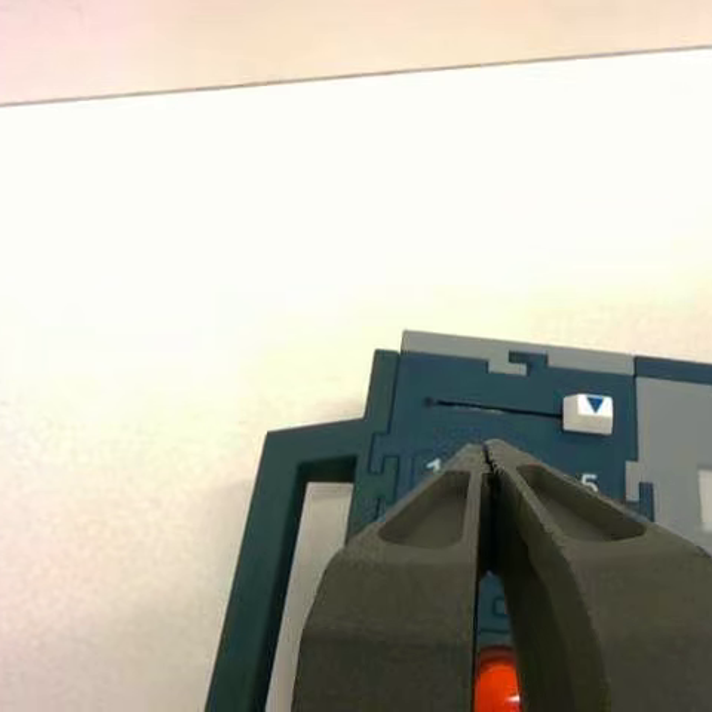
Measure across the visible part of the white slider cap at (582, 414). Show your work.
Physical span ~ 1.9 cm
Endpoints: (562, 414), (613, 414)
Apparent span = 613 - 562 = 51 px
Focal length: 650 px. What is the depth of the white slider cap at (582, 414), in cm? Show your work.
Distance from the camera = focal length * physical span / apparent span = 650 * 1.9 / 51 = 24.2 cm
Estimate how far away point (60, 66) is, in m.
0.411
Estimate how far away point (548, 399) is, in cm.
26.3
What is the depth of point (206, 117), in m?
0.436
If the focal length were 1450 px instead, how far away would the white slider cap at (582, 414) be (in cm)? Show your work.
Distance from the camera = focal length * physical span / apparent span = 1450 * 1.9 / 51 = 54.0 cm
